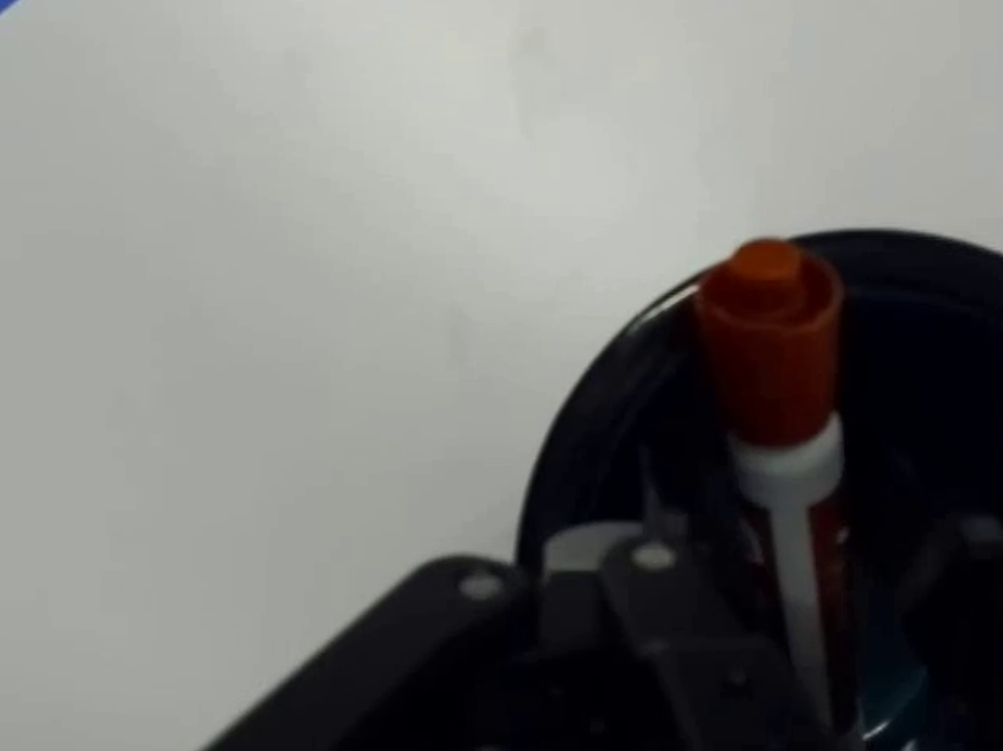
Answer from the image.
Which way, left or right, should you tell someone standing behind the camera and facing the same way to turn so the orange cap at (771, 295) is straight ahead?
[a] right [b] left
a
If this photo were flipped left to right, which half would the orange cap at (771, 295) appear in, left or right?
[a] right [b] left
b
